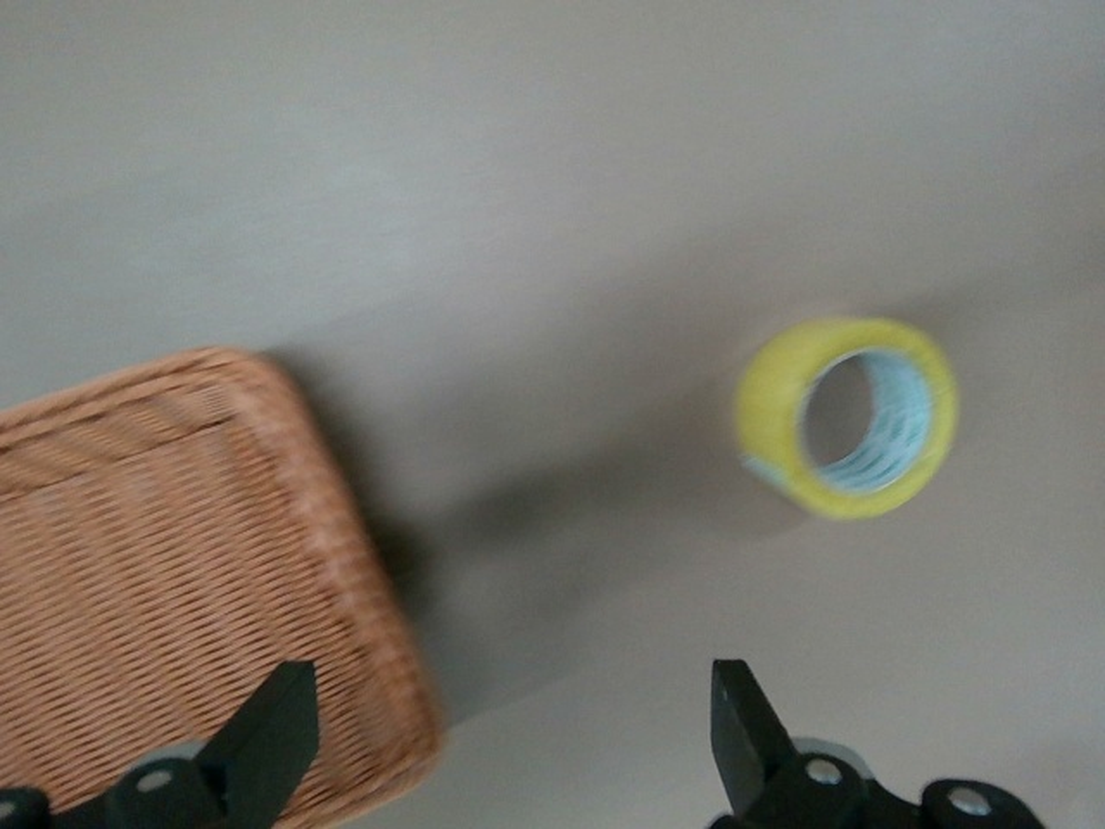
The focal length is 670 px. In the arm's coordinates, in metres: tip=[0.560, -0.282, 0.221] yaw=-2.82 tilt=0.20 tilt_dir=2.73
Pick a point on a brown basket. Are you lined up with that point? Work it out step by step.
Brown basket: at (185, 551)
Spot straight below the gripper: (481, 450)
Gap right in the picture ≈ -0.157 m
Gap up in the picture ≈ -0.042 m
Picture right, in the arm's axes = (cos(yaw), sin(yaw)) = (cos(-2.82), sin(-2.82)) = (-0.949, -0.316)
Picture up, in the arm's axes = (-sin(yaw), cos(yaw)) = (0.316, -0.949)
Move = gap right * picture right + gap up * picture up = -0.157 * (-0.949, -0.316) + (-0.042) * (0.316, -0.949) = (0.136, 0.089) m
Goal = tip + move = (0.560, -0.282) + (0.136, 0.089) = (0.696, -0.193) m
Distance to move = sqrt(0.136^2 + 0.089^2) = 0.163 m
Lined up (within 0.02 m)? 0.163 >= 0.02, so no
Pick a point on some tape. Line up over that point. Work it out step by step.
Tape: at (903, 448)
Spot straight below the gripper: (481, 450)
Gap right in the picture ≈ 0.237 m
Gap up in the picture ≈ -0.004 m
Picture right, in the arm's axes = (cos(yaw), sin(yaw)) = (cos(-2.82), sin(-2.82)) = (-0.949, -0.316)
Picture up, in the arm's axes = (-sin(yaw), cos(yaw)) = (0.316, -0.949)
Move = gap right * picture right + gap up * picture up = 0.237 * (-0.949, -0.316) + (-0.004) * (0.316, -0.949) = (-0.226, -0.071) m
Goal = tip + move = (0.560, -0.282) + (-0.226, -0.071) = (0.334, -0.353) m
Distance to move = sqrt((-0.226)^2 + (-0.071)^2) = 0.237 m
Lined up before the move (within 0.02 m)? 0.237 >= 0.02, so no
